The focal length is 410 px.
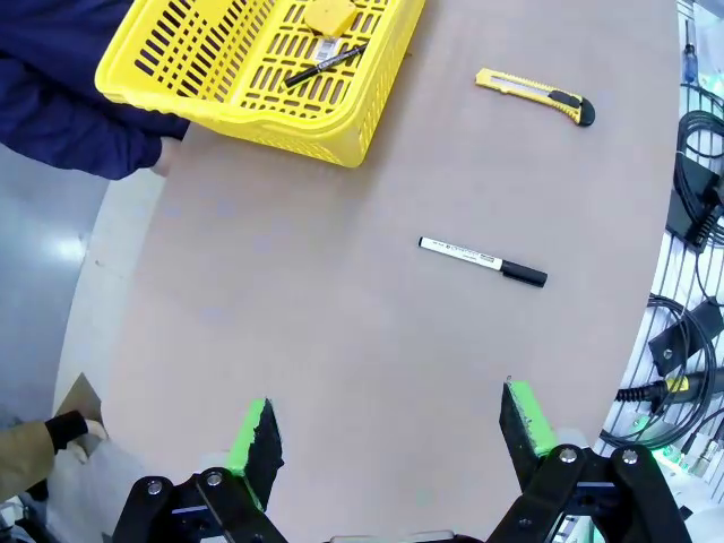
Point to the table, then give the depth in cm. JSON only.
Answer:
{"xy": [341, 341], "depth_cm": 43.0}

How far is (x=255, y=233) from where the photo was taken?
0.455m

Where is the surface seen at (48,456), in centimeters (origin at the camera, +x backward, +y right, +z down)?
(-118.2, -124.9, 72.6)

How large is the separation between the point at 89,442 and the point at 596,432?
6.450 feet

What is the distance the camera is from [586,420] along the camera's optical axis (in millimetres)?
379

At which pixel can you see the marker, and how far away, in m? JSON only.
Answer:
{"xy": [481, 260], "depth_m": 0.408}

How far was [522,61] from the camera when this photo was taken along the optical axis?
0.418 m

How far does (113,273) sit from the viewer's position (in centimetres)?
152.3

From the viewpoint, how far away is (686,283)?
1.620ft

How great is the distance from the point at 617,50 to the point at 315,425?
0.594 m

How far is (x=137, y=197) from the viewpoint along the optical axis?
153.0cm

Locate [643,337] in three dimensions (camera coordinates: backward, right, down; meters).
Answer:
(-0.500, 0.418, 0.092)

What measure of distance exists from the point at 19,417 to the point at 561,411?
8.314ft

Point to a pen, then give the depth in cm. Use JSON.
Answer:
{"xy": [322, 67], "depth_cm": 43.9}

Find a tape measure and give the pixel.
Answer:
(330, 15)

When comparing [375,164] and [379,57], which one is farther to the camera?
[375,164]

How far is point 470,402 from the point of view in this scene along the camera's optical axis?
40.3cm

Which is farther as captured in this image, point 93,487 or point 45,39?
point 93,487

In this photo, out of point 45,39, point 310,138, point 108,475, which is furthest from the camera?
point 108,475

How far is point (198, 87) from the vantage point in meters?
0.405

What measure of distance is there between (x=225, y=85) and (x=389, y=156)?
8.63 inches

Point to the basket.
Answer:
(379, 92)
